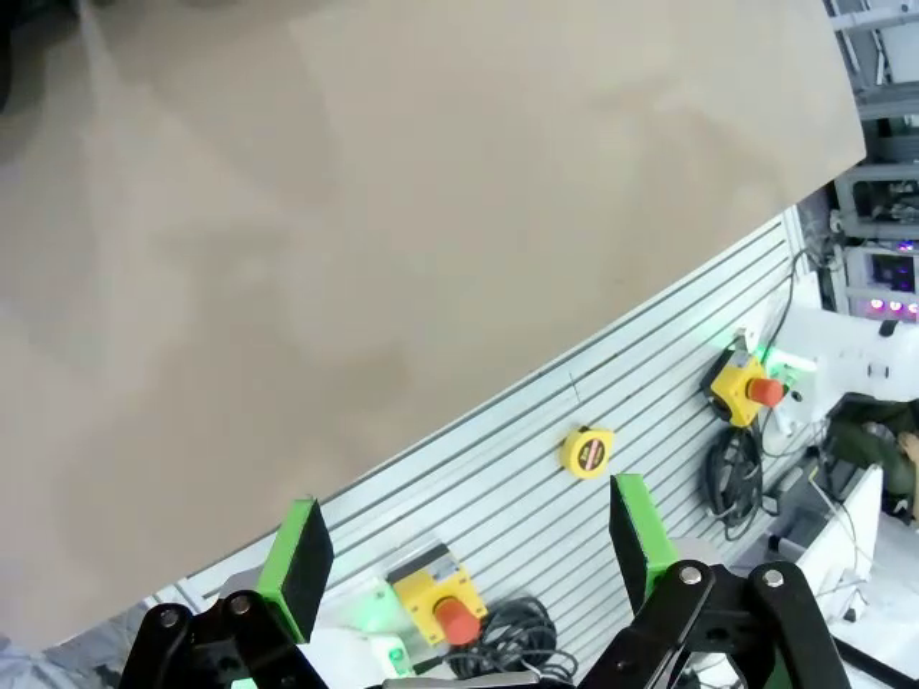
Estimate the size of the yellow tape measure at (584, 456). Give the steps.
Actual span ~ 5.6 cm
Edges: (581, 477), (590, 430)
Span in pixels = sqrt((590 - 581)**2 + (477 - 430)**2) = 48 px
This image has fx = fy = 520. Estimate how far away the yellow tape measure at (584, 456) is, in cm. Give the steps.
Distance = focal length * actual span / span in pixels = 520 * 5.6 / 48 = 60.7 cm
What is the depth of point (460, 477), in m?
0.548
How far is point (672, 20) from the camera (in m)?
0.407
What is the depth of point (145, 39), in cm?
24.4
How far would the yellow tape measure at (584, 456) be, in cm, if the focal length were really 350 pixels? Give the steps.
Distance = focal length * actual span / span in pixels = 350 * 5.6 / 48 = 40.8 cm
